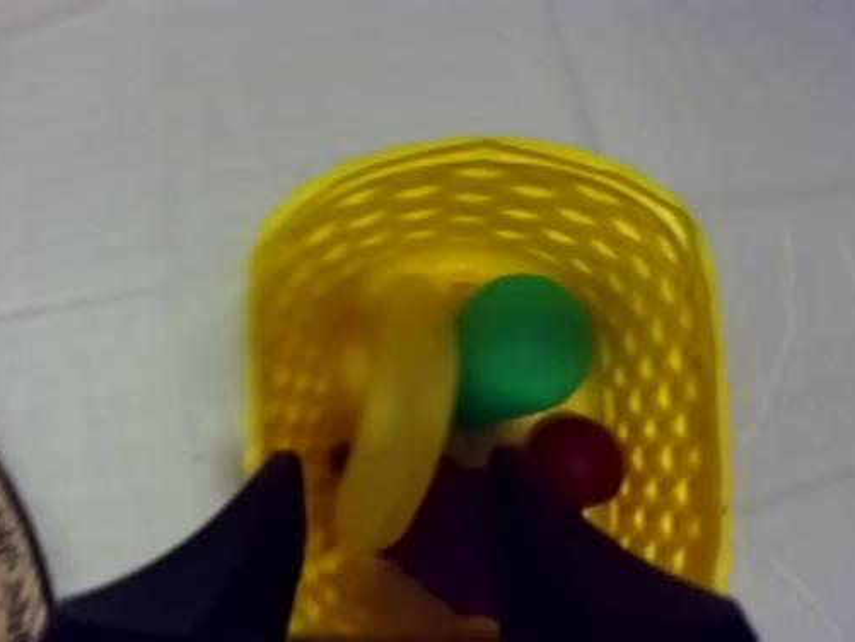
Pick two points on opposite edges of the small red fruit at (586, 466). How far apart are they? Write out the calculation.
Actual size ≈ 4.8 cm
Opposite edges: (539, 422), (617, 495)
Apparent size = sqrt((617 - 539)^2 + (495 - 422)^2) = 107 px
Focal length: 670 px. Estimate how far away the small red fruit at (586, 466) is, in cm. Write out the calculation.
Depth = focal length * actual size / apparent size = 670 * 4.8 / 107 = 30.1 cm
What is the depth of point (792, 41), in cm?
36.9
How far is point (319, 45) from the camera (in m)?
0.355
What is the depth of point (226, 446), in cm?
31.7
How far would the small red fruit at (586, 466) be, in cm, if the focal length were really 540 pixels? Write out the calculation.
Depth = focal length * actual size / apparent size = 540 * 4.8 / 107 = 24.2 cm
